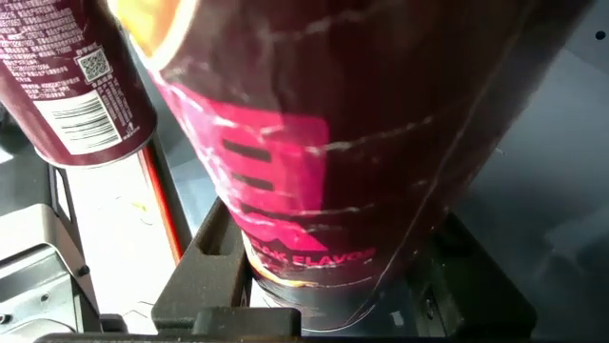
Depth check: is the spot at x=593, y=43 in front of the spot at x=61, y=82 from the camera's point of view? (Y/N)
N
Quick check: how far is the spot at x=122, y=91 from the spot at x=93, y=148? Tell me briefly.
Around 0.033 m.
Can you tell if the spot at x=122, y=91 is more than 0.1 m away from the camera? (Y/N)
Y
